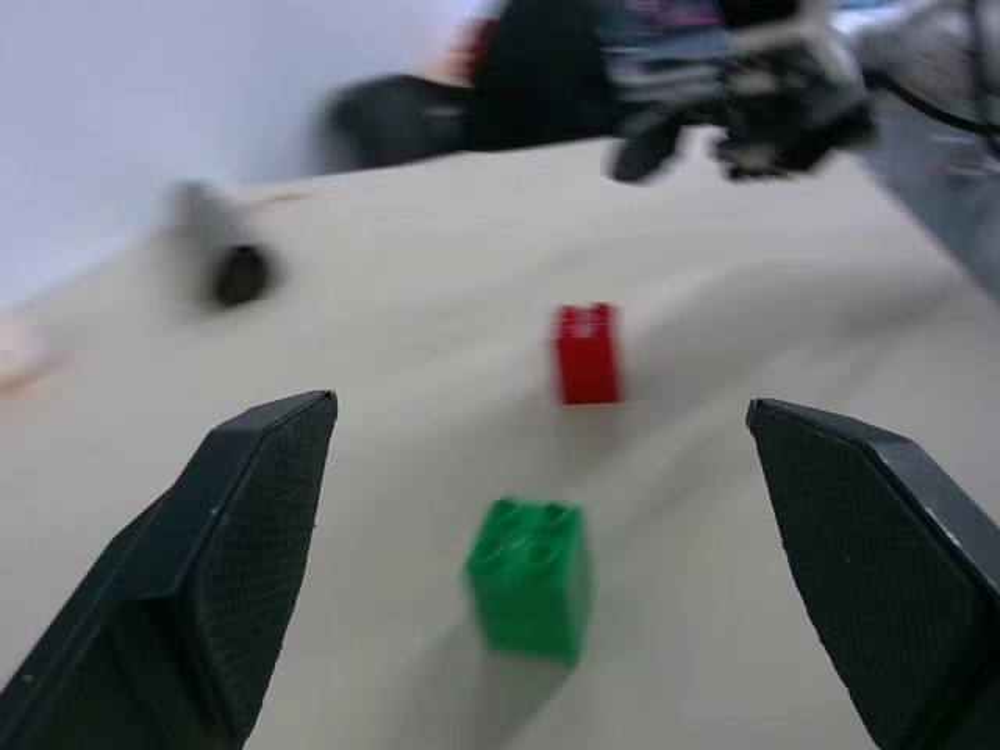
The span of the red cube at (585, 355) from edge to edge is 1.2 inches.
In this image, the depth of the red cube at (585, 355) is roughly 12.0 inches.
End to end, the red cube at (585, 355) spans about 2.0 inches.
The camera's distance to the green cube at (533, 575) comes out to 7.2 inches.
